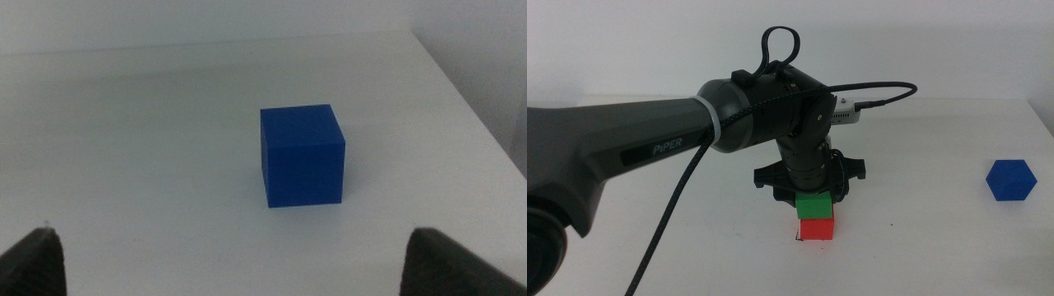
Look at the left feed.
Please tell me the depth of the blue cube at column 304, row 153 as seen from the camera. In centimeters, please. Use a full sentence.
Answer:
The depth of the blue cube at column 304, row 153 is 35.8 cm.
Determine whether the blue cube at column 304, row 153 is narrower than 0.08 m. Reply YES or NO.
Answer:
YES
